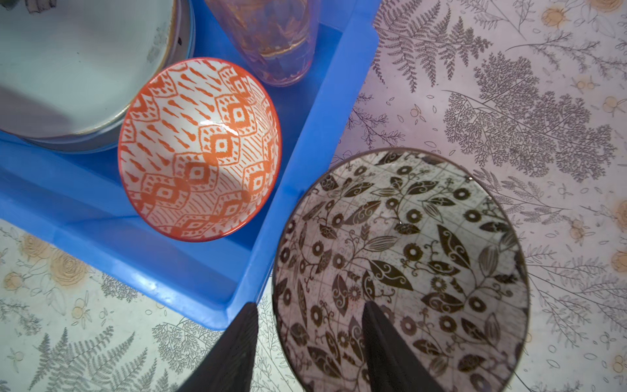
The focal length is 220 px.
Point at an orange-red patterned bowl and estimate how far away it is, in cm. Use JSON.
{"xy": [199, 147], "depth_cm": 19.6}
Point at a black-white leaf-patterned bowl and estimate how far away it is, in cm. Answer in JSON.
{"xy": [399, 234], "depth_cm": 14.4}
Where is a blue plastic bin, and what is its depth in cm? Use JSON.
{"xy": [64, 199], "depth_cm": 14.0}
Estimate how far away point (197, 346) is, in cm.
20.3
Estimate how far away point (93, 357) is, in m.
0.206
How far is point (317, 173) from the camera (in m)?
0.112
